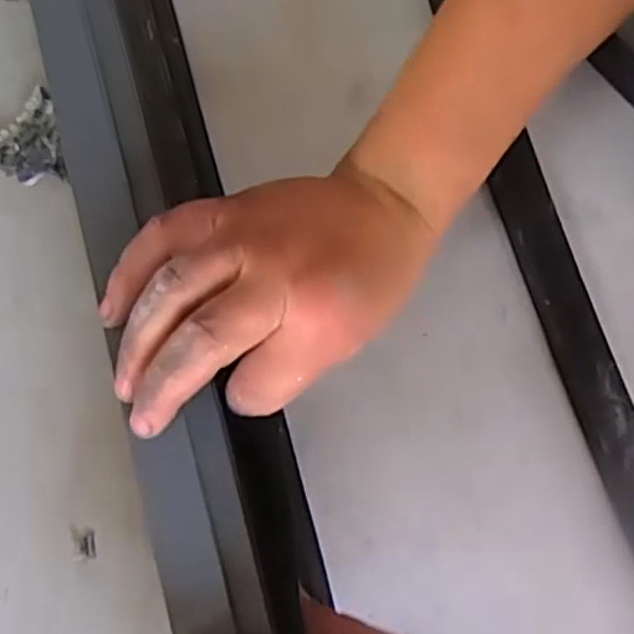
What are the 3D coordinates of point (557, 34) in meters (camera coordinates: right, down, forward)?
(0.092, -0.109, 0.286)

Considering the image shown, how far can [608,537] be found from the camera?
365 millimetres

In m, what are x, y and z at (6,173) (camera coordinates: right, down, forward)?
(-0.168, -0.078, 0.402)

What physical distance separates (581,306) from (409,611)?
0.177m

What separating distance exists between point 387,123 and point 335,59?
0.133 m

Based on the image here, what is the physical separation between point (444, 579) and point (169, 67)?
0.301 m

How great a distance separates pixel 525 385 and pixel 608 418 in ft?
0.145

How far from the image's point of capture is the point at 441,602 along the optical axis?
362mm

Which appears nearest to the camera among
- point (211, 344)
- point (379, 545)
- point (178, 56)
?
point (211, 344)

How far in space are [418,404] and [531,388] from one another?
5.9cm

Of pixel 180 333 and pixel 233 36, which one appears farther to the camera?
pixel 233 36

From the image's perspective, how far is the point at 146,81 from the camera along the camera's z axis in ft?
1.256

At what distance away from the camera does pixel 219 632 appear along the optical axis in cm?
28.1

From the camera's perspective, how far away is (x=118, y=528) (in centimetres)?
36.9

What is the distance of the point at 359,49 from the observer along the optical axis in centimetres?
43.0

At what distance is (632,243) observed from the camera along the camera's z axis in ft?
1.300

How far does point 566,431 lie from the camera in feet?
1.218

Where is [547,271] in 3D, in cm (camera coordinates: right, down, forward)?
(11.8, -2.3, 37.8)

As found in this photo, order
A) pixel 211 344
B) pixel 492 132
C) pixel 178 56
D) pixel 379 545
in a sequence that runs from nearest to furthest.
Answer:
pixel 211 344
pixel 492 132
pixel 379 545
pixel 178 56

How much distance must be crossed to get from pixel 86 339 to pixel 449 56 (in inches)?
9.09

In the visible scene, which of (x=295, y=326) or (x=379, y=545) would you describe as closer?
(x=295, y=326)

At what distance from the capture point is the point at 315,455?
1.203ft

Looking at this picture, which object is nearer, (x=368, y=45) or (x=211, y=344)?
(x=211, y=344)
